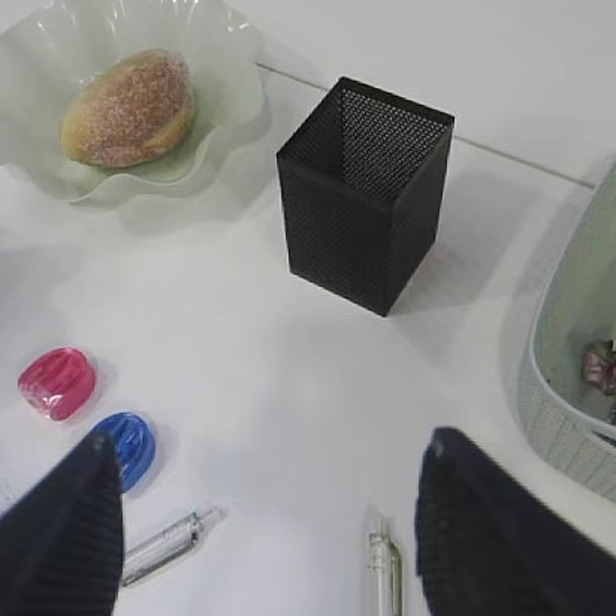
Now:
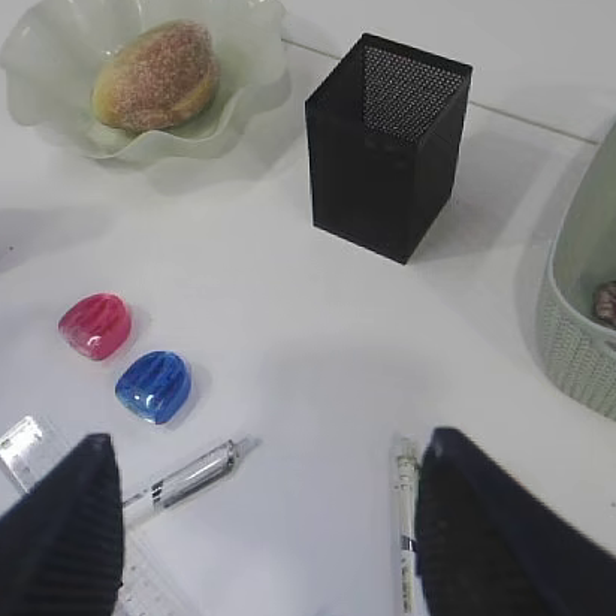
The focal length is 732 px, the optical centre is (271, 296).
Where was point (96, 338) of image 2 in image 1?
[57, 397]
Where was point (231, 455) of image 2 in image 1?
[194, 529]
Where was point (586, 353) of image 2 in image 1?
[570, 435]
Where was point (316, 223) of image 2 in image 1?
[293, 271]
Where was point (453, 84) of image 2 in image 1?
[435, 133]
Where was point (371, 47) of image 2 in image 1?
[349, 90]
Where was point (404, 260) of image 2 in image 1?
[384, 313]
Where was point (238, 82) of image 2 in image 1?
[216, 114]
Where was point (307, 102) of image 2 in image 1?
[279, 154]
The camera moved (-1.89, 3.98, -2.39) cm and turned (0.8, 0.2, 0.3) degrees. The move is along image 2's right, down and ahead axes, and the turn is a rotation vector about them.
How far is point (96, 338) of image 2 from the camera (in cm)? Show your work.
Same point in image 1: (57, 397)
Lens distortion: small
Corrected for the turn = (57, 397) rotated by (-0.8, -0.2, -0.3) degrees = (54, 409)
Parallax in y = 409 - 338 = 71 px
Pixels from centre = 409 - 296 = 113 px
Depth = (focal length × move down - pixels from centre × move ahead) / parallax = (732 × 3.98 - 113 × (-2.39)) / 71 = (2913.36 - (-270.07)) / 71 = 3183.43 / 71 = 44.8 cm
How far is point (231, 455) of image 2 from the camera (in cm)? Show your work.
Same point in image 1: (194, 529)
Lens distortion: small
Corrected for the turn = (194, 529) rotated by (-0.8, -0.2, -0.3) degrees = (192, 541)
Parallax in y = 541 - 455 = 86 px
Pixels from centre = 541 - 296 = 245 px
Depth = (focal length × move down - pixels from centre × move ahead) / parallax = (732 × 3.98 - 245 × (-2.39)) / 86 = (2913.36 - (-585.55)) / 86 = 3498.91 / 86 = 40.7 cm
